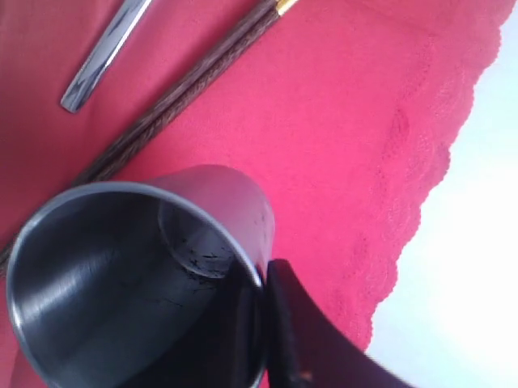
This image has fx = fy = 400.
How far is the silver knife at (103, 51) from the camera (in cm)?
20.0
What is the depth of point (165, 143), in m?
0.218
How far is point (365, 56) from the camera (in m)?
0.218
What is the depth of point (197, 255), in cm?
18.0
